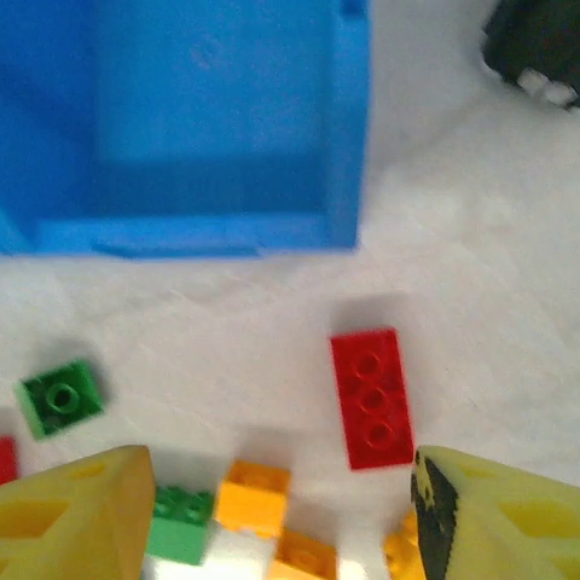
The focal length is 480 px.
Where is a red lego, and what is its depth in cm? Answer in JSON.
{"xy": [367, 359], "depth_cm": 22.3}
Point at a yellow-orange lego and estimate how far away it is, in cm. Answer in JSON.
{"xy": [251, 502], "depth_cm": 21.6}
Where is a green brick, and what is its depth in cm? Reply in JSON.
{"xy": [61, 398], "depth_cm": 24.2}
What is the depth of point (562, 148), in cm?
23.6
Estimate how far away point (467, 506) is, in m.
0.07
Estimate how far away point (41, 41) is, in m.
0.21
